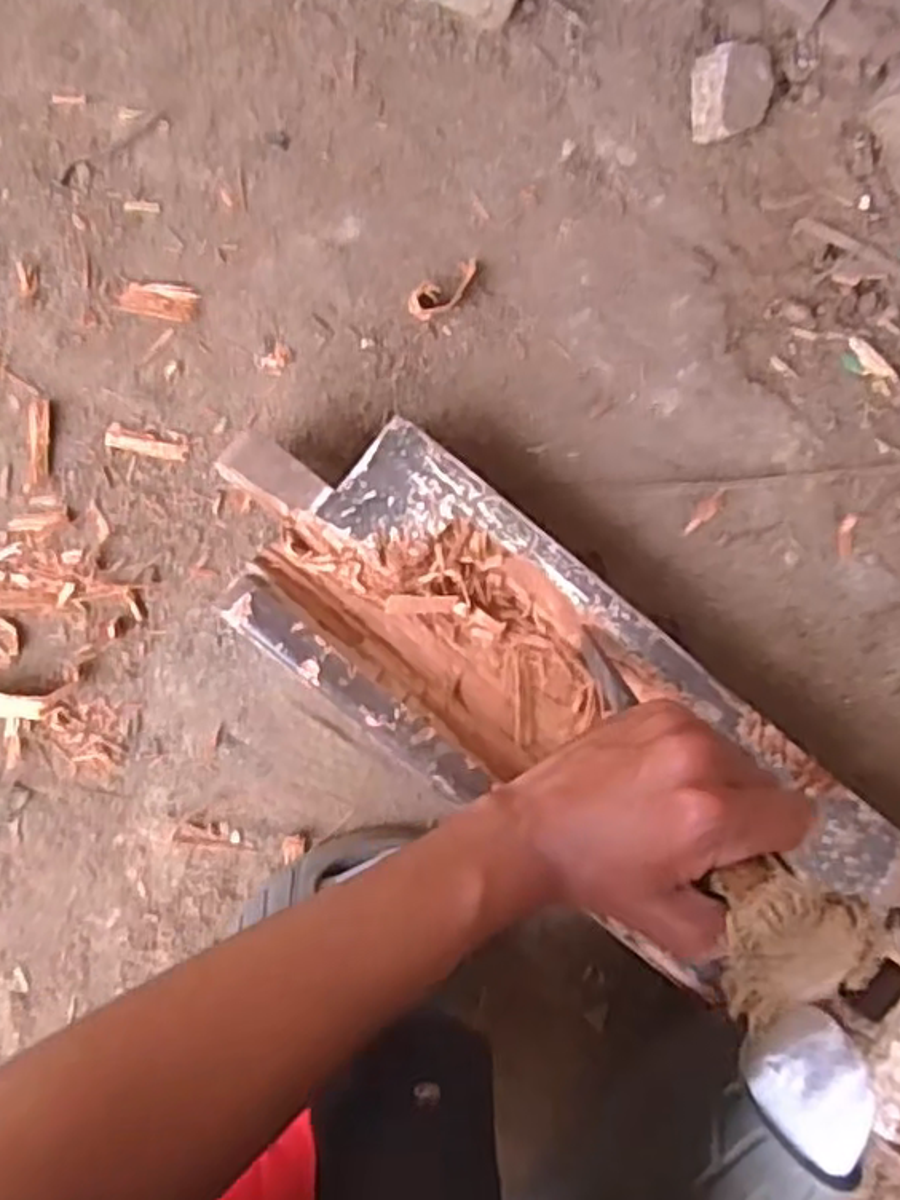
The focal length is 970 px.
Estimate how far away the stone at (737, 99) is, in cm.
57.1
